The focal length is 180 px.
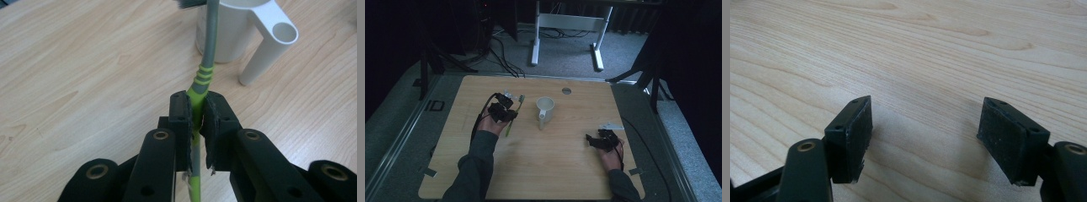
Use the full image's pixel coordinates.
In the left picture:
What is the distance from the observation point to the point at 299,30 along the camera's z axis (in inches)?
10.49

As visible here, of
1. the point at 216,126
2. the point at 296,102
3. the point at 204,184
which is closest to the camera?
the point at 216,126

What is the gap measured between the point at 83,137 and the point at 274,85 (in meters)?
0.248

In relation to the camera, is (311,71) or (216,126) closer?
(216,126)

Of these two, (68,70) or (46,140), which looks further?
(68,70)

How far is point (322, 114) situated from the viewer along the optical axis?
0.226 m

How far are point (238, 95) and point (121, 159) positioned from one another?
0.164 meters

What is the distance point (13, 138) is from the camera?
0.219 meters

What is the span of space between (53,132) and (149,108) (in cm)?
12.0

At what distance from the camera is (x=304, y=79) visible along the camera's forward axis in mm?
241

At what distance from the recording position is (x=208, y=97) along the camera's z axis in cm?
9.8

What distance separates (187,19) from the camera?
0.273 meters

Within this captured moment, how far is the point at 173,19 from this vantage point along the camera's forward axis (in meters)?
0.274

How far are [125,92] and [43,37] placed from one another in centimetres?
15.4

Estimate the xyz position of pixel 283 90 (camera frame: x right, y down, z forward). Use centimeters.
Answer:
(13.6, -1.4, 23.6)

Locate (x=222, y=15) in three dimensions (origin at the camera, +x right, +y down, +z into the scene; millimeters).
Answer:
(41, -80, 170)

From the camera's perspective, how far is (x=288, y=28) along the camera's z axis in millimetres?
152
